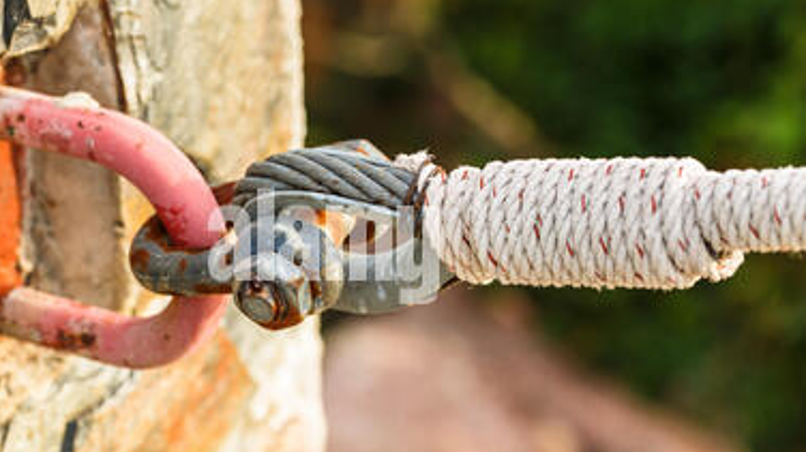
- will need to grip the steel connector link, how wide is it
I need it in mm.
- Approximately 55 millimetres.
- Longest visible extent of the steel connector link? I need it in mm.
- Approximately 98 millimetres.
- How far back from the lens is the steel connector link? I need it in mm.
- Approximately 655 millimetres.
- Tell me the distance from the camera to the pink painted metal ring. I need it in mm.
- Approximately 677 millimetres.
